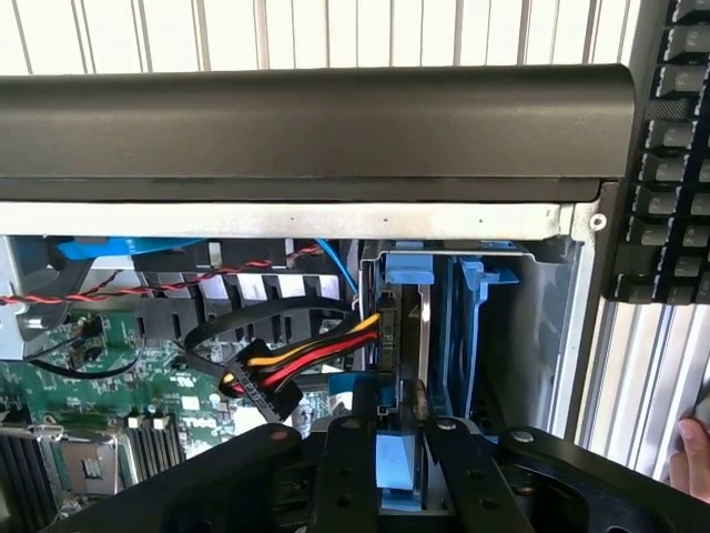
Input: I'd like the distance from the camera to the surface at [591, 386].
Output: Around 13.1 in.
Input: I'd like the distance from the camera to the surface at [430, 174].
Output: Around 4.9 in.
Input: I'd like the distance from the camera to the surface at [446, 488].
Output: Around 3.1 in.
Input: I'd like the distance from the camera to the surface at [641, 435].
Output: Around 13.5 in.
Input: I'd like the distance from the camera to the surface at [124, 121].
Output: Around 5.0 in.
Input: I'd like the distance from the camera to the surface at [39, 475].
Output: Around 14.7 in.
